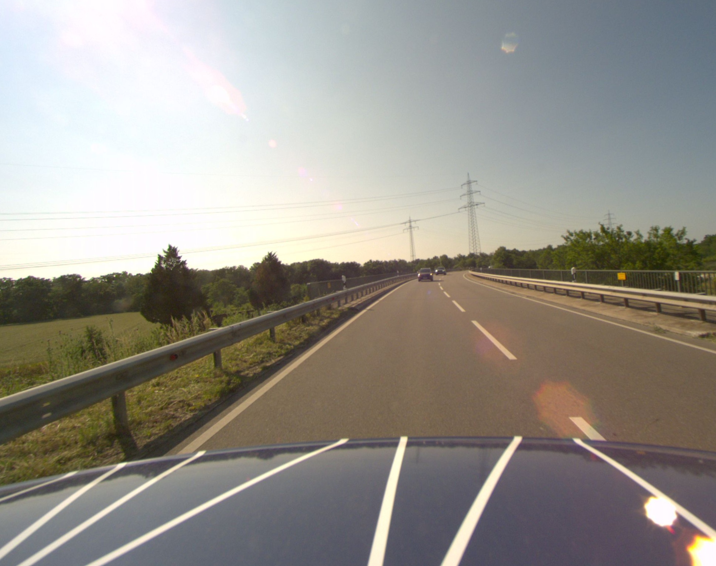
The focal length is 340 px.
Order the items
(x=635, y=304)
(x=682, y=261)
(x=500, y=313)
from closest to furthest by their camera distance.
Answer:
1. (x=635, y=304)
2. (x=500, y=313)
3. (x=682, y=261)

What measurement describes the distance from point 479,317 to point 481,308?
2.05 m

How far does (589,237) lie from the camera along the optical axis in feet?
82.3

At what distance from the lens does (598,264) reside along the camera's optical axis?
26645mm

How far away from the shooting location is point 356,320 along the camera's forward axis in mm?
10818

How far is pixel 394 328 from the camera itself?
30.5ft

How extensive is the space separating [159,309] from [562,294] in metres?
56.3

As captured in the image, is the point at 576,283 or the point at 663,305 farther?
the point at 576,283

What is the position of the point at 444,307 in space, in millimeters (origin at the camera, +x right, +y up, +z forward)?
(3522, -999, 13225)

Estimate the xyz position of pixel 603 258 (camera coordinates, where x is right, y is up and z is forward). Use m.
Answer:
(19.48, 1.85, 24.23)

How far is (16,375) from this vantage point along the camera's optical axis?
139 ft

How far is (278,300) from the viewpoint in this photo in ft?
217

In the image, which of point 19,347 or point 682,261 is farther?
point 19,347

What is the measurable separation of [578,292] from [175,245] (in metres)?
59.1

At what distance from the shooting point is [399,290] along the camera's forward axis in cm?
2510

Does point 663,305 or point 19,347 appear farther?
point 19,347

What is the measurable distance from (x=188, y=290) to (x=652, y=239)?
193 ft

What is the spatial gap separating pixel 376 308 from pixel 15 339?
91.1 metres

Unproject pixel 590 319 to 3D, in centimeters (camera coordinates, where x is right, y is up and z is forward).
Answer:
(675, -108, 896)

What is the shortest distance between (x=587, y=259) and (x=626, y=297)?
2119 centimetres

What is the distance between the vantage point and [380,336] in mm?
8327

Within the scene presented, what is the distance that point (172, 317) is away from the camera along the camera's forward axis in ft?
190

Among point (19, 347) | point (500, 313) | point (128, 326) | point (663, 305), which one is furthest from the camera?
point (128, 326)
